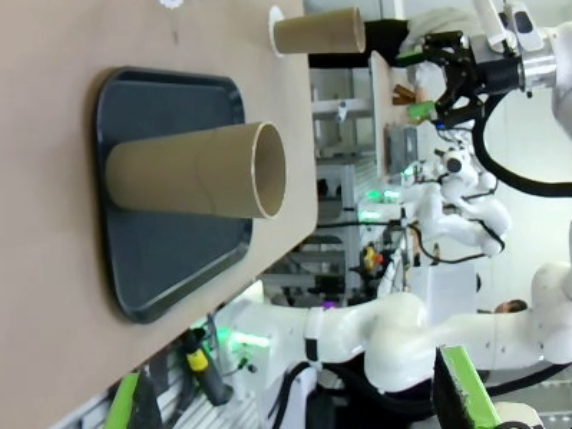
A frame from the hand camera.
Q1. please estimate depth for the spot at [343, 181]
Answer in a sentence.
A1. Relative to the camera, the spot at [343, 181] sits at a depth of 102.9 in.

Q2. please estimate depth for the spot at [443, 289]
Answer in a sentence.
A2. Relative to the camera, the spot at [443, 289] sits at a depth of 104.8 in.

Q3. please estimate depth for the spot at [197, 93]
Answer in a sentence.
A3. Relative to the camera, the spot at [197, 93] sits at a depth of 25.5 in.

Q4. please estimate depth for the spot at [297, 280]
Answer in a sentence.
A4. Relative to the camera, the spot at [297, 280] sits at a depth of 105.8 in.

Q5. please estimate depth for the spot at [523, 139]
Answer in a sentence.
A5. Relative to the camera, the spot at [523, 139] sits at a depth of 175.8 in.

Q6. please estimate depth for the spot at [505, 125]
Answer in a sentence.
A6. Relative to the camera, the spot at [505, 125] sits at a depth of 176.8 in.

